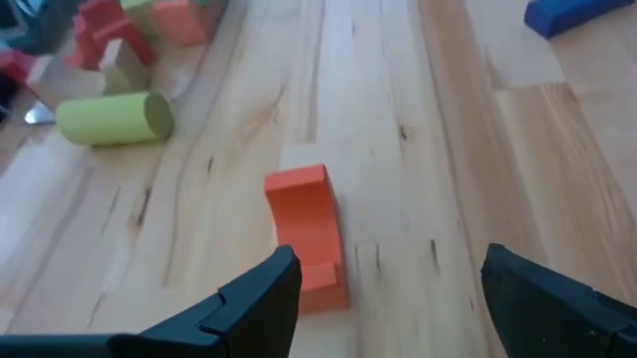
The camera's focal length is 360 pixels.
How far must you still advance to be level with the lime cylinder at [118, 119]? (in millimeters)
125 millimeters
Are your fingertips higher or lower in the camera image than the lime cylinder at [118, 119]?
lower
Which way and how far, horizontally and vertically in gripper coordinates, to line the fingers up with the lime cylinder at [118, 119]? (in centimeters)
15.7 centimeters to the left and 2.9 centimeters up
